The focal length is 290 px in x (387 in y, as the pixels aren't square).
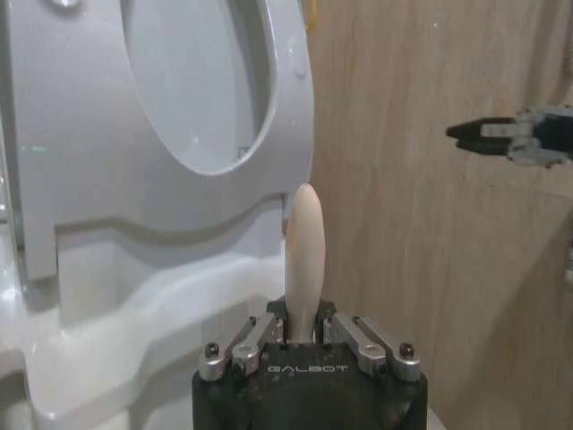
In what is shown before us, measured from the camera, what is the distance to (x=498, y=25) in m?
0.573

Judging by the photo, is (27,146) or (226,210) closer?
(27,146)

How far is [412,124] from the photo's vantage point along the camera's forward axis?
2.249ft

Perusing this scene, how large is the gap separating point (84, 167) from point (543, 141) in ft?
1.442

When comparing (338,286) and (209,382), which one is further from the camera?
(338,286)

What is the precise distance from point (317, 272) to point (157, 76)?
1.047 ft

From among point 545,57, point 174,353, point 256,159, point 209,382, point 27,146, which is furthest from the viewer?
point 545,57

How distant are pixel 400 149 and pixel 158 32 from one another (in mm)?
553

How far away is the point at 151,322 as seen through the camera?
348 mm

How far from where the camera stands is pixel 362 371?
12.2 centimetres

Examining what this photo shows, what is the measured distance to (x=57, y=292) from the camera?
30.1 cm

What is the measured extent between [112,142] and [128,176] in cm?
3.2

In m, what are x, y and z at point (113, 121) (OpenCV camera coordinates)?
(-0.170, -0.069, 0.277)

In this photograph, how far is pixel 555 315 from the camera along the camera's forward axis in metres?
0.555

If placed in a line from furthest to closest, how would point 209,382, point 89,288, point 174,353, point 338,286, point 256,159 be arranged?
point 338,286 → point 256,159 → point 174,353 → point 89,288 → point 209,382

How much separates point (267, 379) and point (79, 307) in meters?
0.294

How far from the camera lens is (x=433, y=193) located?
26.44 inches

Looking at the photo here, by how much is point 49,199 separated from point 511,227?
2.442 ft

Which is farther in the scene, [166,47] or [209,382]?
[166,47]

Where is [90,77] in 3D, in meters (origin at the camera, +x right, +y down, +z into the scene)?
(-0.179, -0.094, 0.259)

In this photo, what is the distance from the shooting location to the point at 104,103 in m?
0.269

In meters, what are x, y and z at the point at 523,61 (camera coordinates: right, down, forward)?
(0.447, -0.225, 0.556)

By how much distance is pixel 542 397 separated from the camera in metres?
0.583
